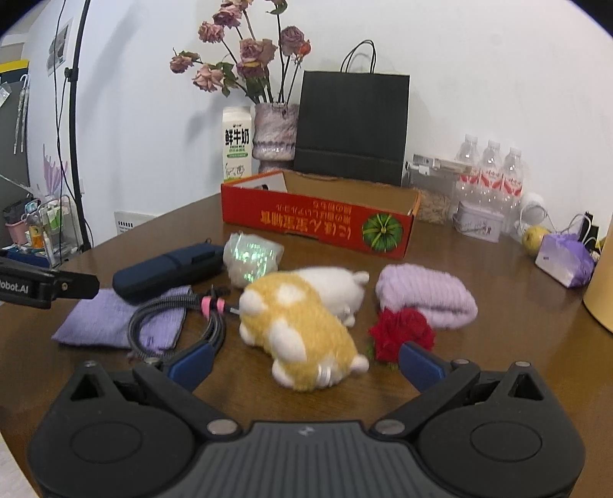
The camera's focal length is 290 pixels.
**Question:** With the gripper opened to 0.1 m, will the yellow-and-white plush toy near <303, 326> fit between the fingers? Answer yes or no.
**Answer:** yes

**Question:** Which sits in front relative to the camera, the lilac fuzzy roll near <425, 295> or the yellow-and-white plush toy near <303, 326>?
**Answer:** the yellow-and-white plush toy

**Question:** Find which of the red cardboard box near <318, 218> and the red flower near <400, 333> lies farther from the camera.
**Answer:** the red cardboard box

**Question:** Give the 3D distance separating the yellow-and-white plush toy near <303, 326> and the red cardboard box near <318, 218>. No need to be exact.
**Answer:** around 11 in

